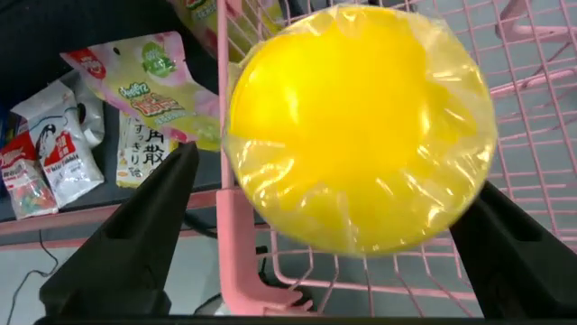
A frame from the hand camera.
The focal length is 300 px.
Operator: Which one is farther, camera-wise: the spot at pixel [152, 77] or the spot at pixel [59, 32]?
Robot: spot at pixel [59, 32]
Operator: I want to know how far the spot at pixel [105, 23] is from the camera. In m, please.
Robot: 0.495
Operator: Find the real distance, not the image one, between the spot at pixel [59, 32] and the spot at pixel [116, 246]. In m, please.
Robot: 0.612
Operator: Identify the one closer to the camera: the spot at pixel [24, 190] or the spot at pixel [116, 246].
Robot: spot at pixel [116, 246]
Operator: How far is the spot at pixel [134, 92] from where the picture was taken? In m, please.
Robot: 0.336
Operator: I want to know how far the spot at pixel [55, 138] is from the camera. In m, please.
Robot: 0.558
